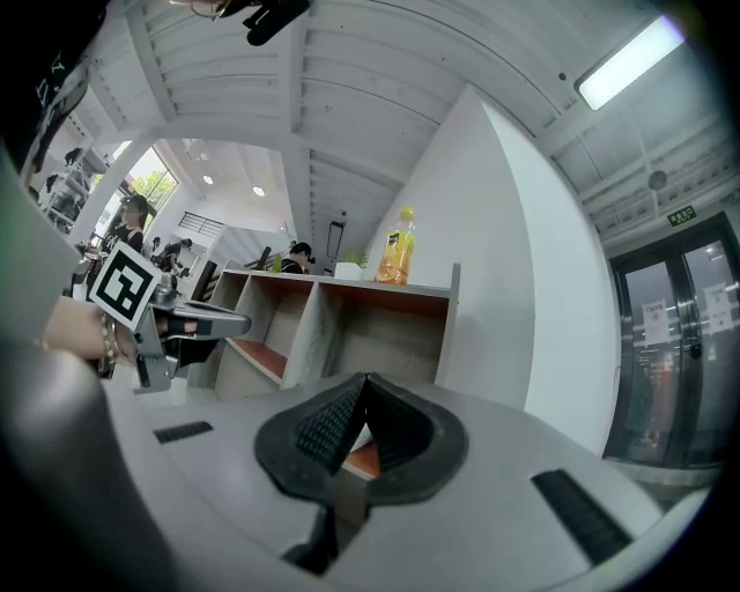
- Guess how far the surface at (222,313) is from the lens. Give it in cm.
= 18.6
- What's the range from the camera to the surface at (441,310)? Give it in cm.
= 28.5
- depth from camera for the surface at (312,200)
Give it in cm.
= 238.2
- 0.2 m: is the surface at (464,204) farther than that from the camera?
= yes
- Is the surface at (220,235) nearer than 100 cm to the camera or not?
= no
